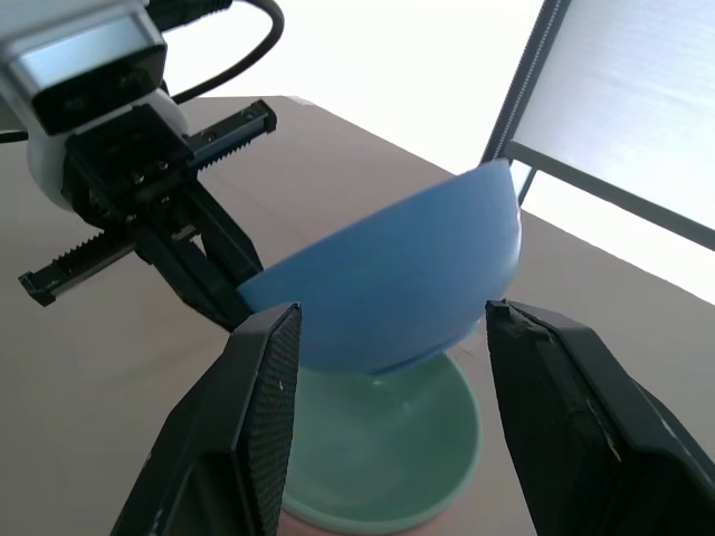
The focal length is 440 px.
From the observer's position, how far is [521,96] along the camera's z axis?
0.907 meters

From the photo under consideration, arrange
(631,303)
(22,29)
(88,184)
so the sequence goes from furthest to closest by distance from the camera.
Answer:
(631,303) → (88,184) → (22,29)

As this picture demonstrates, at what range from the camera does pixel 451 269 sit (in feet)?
0.400

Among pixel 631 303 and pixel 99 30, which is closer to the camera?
pixel 99 30

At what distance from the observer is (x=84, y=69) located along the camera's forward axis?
0.123 m

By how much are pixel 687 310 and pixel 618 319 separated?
0.450ft

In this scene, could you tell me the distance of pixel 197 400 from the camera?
0.065 metres

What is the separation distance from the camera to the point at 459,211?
0.121 m

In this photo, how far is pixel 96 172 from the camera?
152 millimetres

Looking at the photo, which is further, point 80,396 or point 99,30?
point 80,396

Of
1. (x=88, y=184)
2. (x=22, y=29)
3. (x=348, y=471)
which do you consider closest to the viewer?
(x=22, y=29)

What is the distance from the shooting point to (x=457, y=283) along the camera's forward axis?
0.407 feet

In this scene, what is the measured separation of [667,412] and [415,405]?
0.233 metres

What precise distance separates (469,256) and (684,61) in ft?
3.061

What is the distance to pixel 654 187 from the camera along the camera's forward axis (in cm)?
83.9

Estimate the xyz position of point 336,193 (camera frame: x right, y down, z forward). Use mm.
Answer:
(-20, -101, 602)

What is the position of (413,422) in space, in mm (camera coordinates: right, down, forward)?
(39, 98, 278)

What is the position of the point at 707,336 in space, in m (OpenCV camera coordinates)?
(0.421, 0.082, 0.514)

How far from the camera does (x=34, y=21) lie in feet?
0.372

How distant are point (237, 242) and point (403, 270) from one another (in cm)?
7.4

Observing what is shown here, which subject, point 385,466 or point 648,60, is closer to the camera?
point 385,466

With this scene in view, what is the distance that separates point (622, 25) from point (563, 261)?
54.3 centimetres

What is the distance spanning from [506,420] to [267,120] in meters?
0.159
